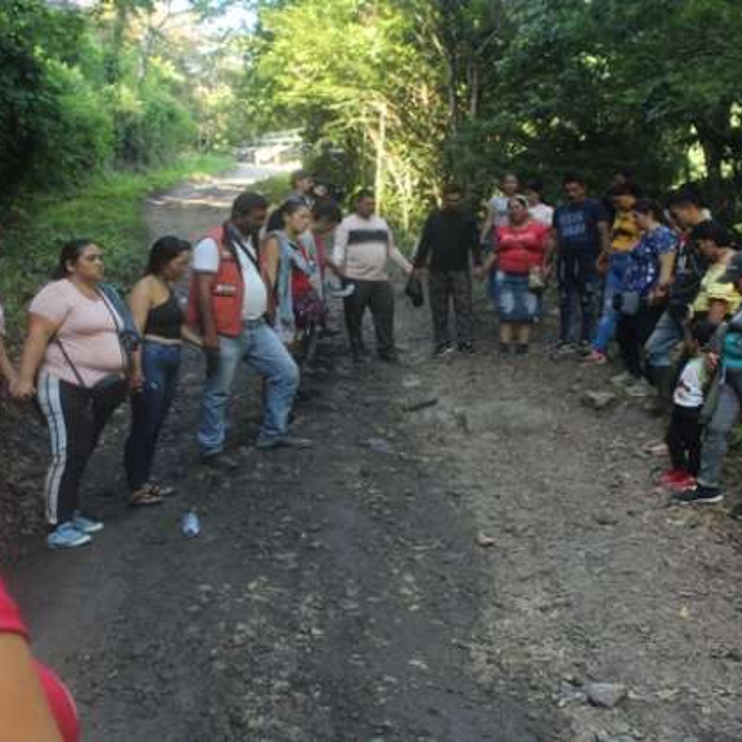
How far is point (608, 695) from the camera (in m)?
3.822
